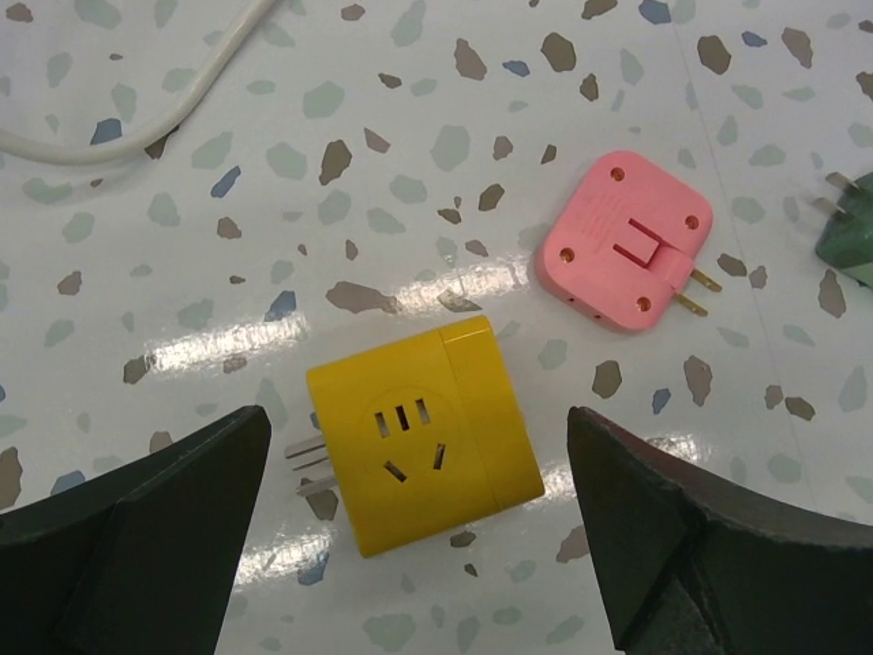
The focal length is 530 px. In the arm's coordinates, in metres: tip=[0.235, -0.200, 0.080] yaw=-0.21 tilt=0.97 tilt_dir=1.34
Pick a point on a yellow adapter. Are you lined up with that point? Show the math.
Yellow adapter: pixel (424, 440)
Going straight down, the gripper lands at: (416, 418)
Error right in the picture ≈ 0.002 m
Error up in the picture ≈ -0.007 m
Picture right, in the arm's axes = (cos(yaw), sin(yaw)) = (cos(-0.21), sin(-0.21)) = (0.978, -0.208)
Picture up, in the arm's axes = (-sin(yaw), cos(yaw)) = (0.208, 0.978)
Move = error right × picture right + error up × picture up = 0.002 × (0.978, -0.208) + (-0.007) × (0.208, 0.978) = (0.000, -0.007) m
New position = tip + move = (0.235, -0.200) + (0.000, -0.007) = (0.235, -0.207) m
Length of the move = √(0.000² + (-0.007)²) = 0.007 m
Lined up (within 0.02 m)? 0.007 < 0.02, so yes
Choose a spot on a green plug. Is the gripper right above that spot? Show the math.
Green plug: pixel (853, 232)
Going straight down, the gripper lands at: (416, 418)
Error right in the picture ≈ 0.175 m
Error up in the picture ≈ 0.071 m
Picture right, in the arm's axes = (cos(yaw), sin(yaw)) = (cos(-0.21), sin(-0.21)) = (0.978, -0.208)
Picture up, in the arm's axes = (-sin(yaw), cos(yaw)) = (0.208, 0.978)
Move = error right × picture right + error up × picture up = 0.175 × (0.978, -0.208) + 0.071 × (0.208, 0.978) = (0.186, 0.033) m
New position = tip + move = (0.235, -0.200) + (0.186, 0.033) = (0.421, -0.167) m
Length of the move = √(0.186² + 0.033²) = 0.189 m
Lined up (within 0.02 m)? 0.189 ≥ 0.02, so no
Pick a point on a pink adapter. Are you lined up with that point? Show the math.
Pink adapter: pixel (626, 239)
Going straight down, the gripper lands at: (416, 418)
Error right in the picture ≈ 0.083 m
Error up in the picture ≈ 0.068 m
Picture right, in the arm's axes = (cos(yaw), sin(yaw)) = (cos(-0.21), sin(-0.21)) = (0.978, -0.208)
Picture up, in the arm's axes = (-sin(yaw), cos(yaw)) = (0.208, 0.978)
Move = error right × picture right + error up × picture up = 0.083 × (0.978, -0.208) + 0.068 × (0.208, 0.978) = (0.095, 0.049) m
New position = tip + move = (0.235, -0.200) + (0.095, 0.049) = (0.330, -0.151) m
Length of the move = √(0.095² + 0.049²) = 0.107 m
Lined up (within 0.02 m)? 0.107 ≥ 0.02, so no
